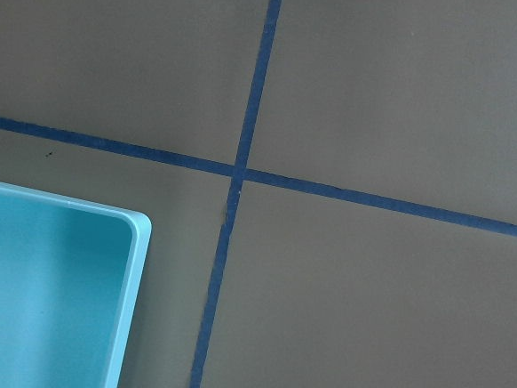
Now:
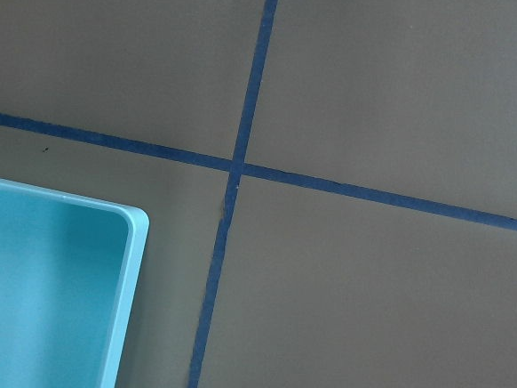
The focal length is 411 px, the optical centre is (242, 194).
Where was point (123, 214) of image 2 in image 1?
[126, 219]
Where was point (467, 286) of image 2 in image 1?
[468, 292]
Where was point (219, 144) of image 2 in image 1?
[222, 149]
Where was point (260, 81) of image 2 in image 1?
[263, 87]
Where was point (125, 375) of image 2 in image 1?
[127, 380]
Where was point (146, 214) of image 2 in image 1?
[149, 219]
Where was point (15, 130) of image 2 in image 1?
[19, 134]
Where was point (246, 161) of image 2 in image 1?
[248, 166]
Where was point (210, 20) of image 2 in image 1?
[214, 26]
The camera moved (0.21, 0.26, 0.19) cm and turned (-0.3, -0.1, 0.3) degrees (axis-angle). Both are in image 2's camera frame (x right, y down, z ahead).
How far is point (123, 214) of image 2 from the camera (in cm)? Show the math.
Same point in image 1: (126, 219)
Lens distortion: small
With the camera's turn undone = (126, 219) rotated by (0.3, 0.1, -0.3) degrees = (127, 217)
Disparity in x = 127 - 123 = 4 px, too small to triangulate
Estimated depth ≈ 25.2 cm
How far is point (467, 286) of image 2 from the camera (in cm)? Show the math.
Same point in image 1: (468, 292)
Lens distortion: small
With the camera's turn undone = (468, 292) rotated by (0.3, 0.1, -0.3) degrees = (469, 289)
Disparity in y = 289 - 286 = 3 px, too small to triangulate
Estimated depth ≈ 36.6 cm
